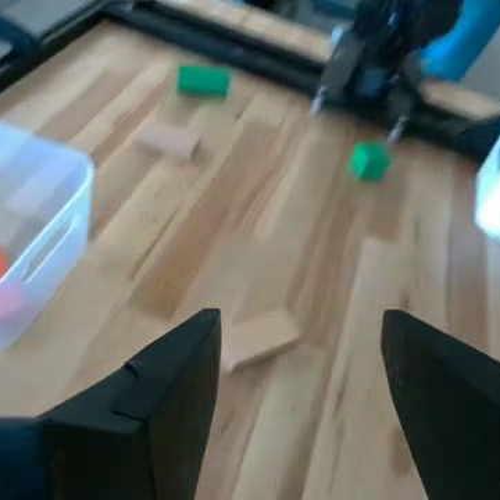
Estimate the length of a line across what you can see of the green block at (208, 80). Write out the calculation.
Real span: about 5.9 cm
Opposite edges: (178, 78), (229, 83)
Span in the image = sqrt((229 - 178)^2 + (83 - 78)^2) = 51 px
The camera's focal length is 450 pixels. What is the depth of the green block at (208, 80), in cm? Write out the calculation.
Depth = focal length * real span / span in the image = 450 * 5.9 / 51 = 52.1 cm
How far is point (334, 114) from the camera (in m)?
0.58
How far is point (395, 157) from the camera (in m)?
0.55
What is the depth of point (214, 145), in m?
0.49
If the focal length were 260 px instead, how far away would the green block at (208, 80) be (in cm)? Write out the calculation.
Depth = focal length * real span / span in the image = 260 * 5.9 / 51 = 30.1 cm
